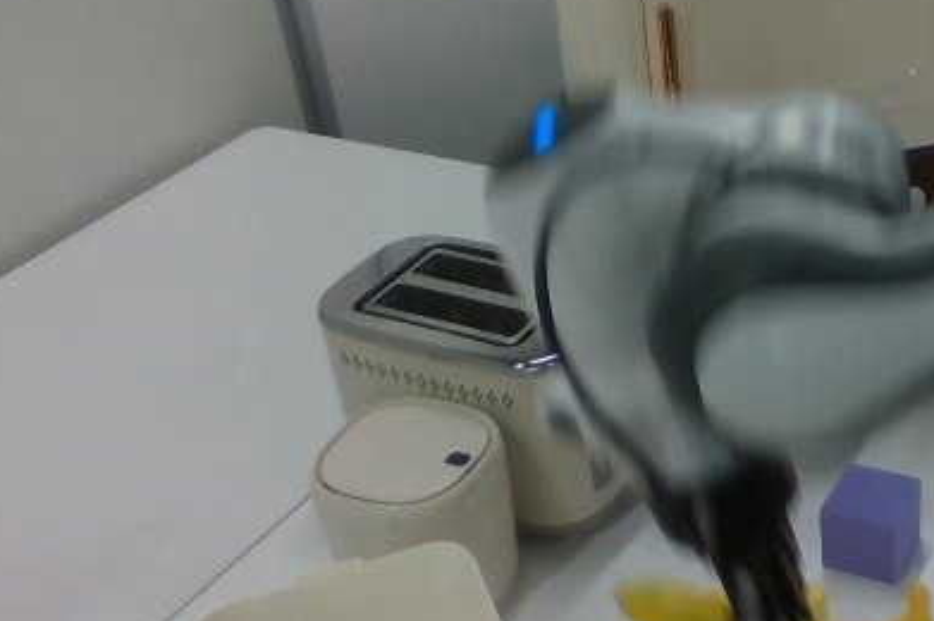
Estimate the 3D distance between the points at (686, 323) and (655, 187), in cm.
9.7
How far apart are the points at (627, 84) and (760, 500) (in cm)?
21.2
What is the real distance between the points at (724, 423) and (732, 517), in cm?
16.2
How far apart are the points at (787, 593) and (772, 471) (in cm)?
7.8
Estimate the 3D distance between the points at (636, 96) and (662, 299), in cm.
10.7
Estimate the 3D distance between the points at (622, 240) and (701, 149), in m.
0.05
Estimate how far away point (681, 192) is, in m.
0.61
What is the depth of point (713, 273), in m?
0.52
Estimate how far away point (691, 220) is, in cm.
56.9
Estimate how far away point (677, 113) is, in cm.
60.0
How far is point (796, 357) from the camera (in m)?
0.52
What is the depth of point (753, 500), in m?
0.69
